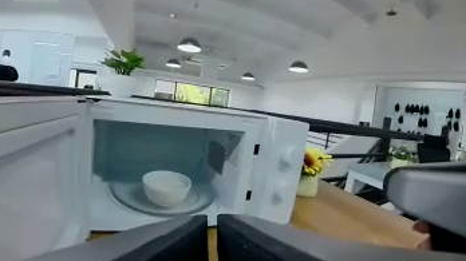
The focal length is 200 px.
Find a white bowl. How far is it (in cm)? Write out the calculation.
Pixel: (166, 189)
Opposite edges: (143, 188), (189, 188)
Span in the image = 189 - 143 = 46 px
True span ≈ 8.8 cm
Depth = focal length * true span / span in the image = 200 * 8.8 / 46 = 38.3 cm
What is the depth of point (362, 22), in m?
4.053
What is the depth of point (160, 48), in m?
5.903
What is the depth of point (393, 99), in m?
4.915
